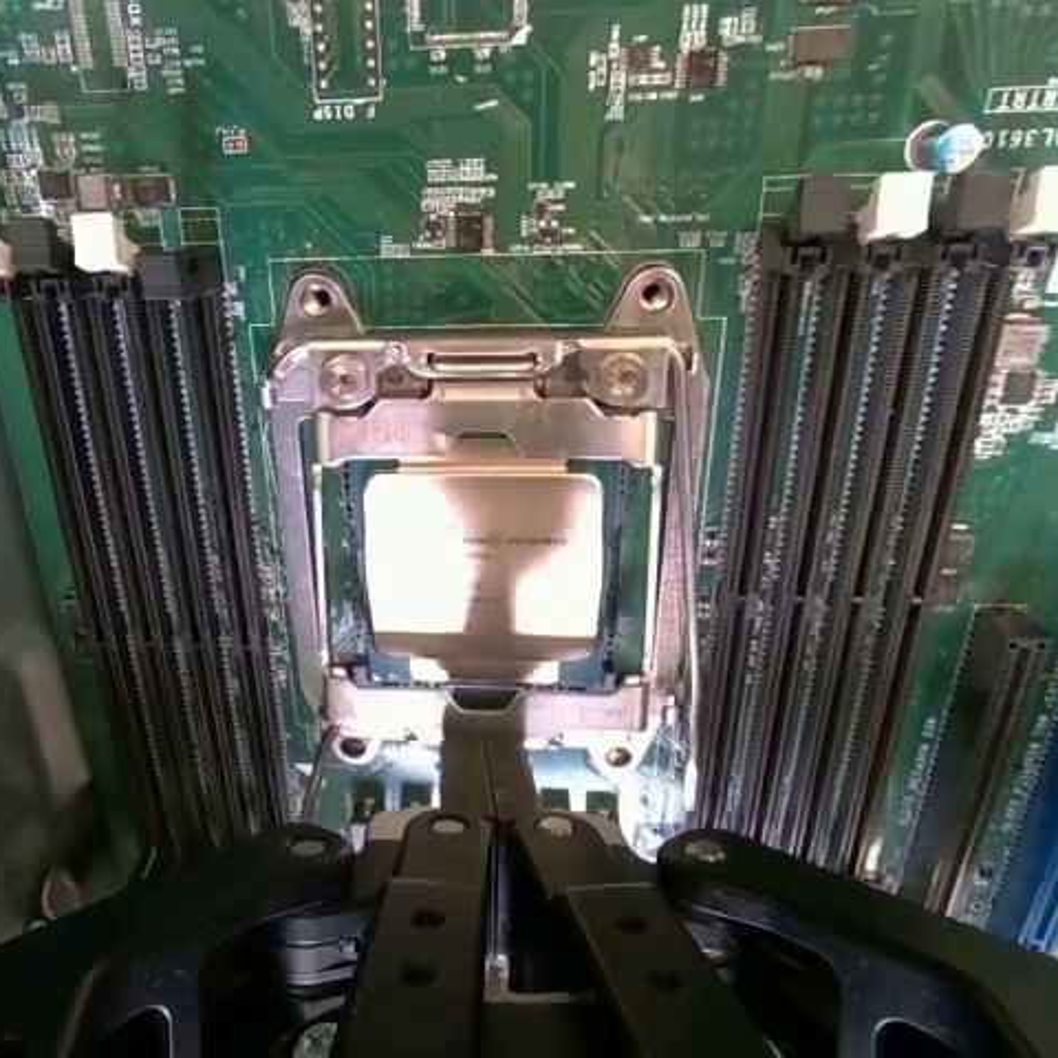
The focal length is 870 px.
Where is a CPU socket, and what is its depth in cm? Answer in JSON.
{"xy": [490, 483], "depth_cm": 15.2}
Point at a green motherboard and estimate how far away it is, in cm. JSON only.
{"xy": [477, 159], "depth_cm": 13.7}
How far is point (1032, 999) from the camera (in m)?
0.075
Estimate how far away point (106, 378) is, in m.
0.155
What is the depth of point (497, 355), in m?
0.145
